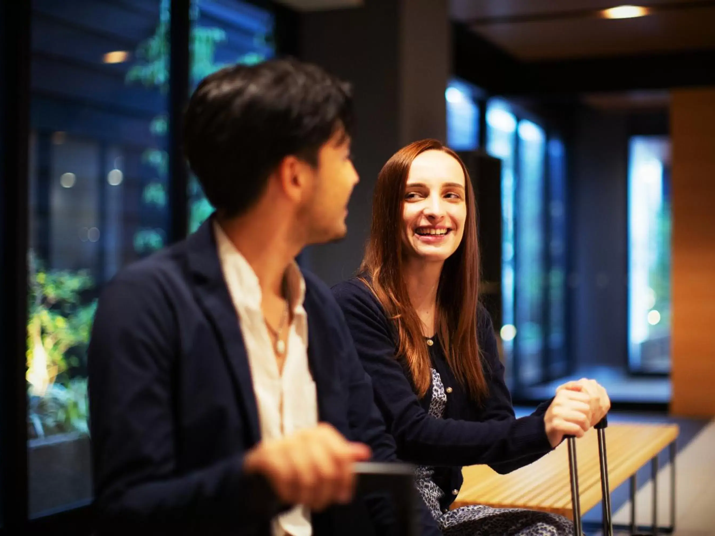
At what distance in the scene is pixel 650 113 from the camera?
1145 centimetres

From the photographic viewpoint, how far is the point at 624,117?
11.6m

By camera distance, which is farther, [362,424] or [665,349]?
[665,349]

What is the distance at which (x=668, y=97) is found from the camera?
1061 centimetres

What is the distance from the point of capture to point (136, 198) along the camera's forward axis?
4.78 metres

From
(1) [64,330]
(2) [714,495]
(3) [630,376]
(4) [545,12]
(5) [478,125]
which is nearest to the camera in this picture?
(1) [64,330]

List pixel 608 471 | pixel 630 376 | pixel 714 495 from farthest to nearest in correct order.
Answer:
pixel 630 376, pixel 714 495, pixel 608 471

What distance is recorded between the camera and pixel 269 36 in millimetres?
5753

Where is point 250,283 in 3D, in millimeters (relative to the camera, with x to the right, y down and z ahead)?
(-143, 21, 1248)

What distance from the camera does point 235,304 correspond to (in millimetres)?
1228

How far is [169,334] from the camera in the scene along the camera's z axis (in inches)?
45.5

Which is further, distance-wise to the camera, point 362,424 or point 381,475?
point 362,424

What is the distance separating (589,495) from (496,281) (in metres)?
3.59

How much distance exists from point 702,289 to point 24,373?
6.26 metres

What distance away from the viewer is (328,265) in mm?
5770

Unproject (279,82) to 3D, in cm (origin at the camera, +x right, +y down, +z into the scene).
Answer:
(-10, -23, 117)

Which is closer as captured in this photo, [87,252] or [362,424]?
[362,424]

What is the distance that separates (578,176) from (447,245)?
10.3 m

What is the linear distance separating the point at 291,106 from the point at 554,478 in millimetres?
2010

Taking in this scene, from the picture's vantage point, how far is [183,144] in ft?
4.17

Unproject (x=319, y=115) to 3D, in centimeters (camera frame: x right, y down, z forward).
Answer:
(-5, -20, 120)

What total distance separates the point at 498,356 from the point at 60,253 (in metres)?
2.76

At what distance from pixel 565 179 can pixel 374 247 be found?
10061mm
